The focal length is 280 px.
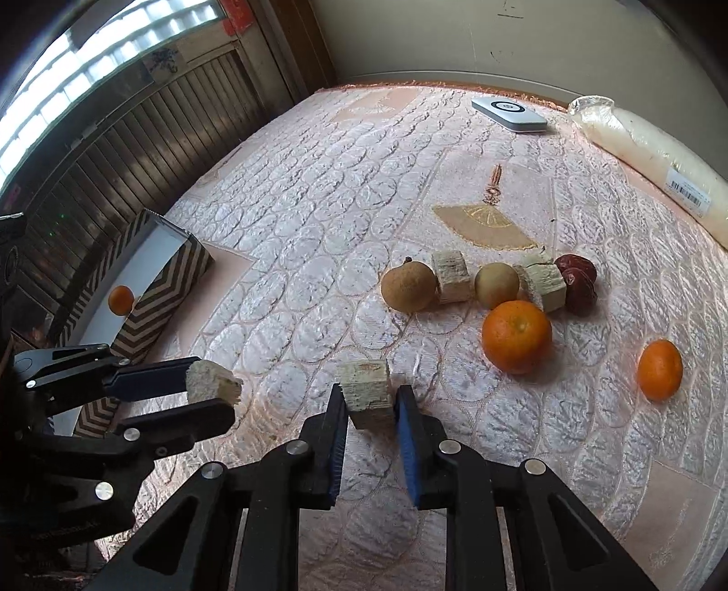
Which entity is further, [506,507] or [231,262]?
[231,262]

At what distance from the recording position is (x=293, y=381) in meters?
0.148

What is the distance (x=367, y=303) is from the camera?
0.530 feet

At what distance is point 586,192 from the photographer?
0.165m

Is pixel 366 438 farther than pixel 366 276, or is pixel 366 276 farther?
pixel 366 276

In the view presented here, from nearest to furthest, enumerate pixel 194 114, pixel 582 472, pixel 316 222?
pixel 582 472
pixel 316 222
pixel 194 114

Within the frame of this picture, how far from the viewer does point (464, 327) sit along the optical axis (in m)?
0.141

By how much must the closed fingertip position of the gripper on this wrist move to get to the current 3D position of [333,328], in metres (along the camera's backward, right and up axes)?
(-0.029, -0.020, 0.033)

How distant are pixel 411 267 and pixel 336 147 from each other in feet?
0.723

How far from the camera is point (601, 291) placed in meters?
0.127

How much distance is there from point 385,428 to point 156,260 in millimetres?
313

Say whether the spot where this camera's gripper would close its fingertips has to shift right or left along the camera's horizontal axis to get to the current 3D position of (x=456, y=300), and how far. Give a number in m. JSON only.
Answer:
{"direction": "right", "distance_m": 0.047}

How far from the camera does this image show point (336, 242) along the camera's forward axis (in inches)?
7.50

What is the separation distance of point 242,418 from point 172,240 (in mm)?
250

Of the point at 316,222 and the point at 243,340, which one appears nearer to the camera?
the point at 243,340

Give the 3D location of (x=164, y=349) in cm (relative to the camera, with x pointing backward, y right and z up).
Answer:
(-18.7, -16.6, -2.3)

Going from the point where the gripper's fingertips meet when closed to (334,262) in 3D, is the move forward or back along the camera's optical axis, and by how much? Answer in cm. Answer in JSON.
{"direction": "forward", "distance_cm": 5.4}

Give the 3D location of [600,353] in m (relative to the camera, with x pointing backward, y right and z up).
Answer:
(-0.112, 0.127, -0.017)

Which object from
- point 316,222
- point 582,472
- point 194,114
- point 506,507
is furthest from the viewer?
point 194,114

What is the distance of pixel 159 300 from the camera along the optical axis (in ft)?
0.606

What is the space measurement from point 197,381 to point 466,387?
0.429ft

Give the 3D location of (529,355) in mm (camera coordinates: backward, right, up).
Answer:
(-104, 69, -14)

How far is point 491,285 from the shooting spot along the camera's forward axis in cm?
12.8

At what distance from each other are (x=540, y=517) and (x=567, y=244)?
6.71 inches

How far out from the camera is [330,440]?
0.085 metres

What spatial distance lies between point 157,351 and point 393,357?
7.71 inches

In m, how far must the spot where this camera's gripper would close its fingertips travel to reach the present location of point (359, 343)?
0.033
